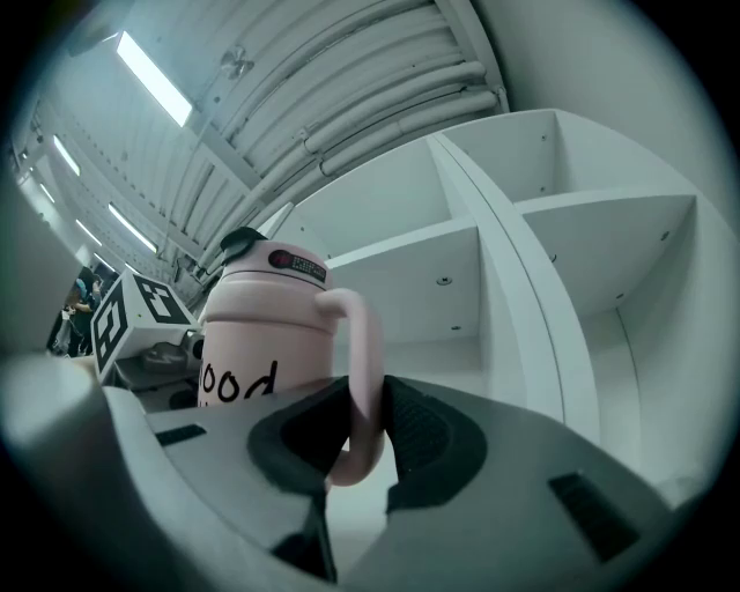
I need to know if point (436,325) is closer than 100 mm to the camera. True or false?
false

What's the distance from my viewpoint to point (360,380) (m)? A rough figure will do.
approx. 0.09 m

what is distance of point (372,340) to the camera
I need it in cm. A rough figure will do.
approx. 9 cm

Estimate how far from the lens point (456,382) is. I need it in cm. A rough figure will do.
approx. 23 cm

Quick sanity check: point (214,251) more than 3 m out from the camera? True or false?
false

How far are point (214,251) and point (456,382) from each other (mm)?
approx. 2572 mm

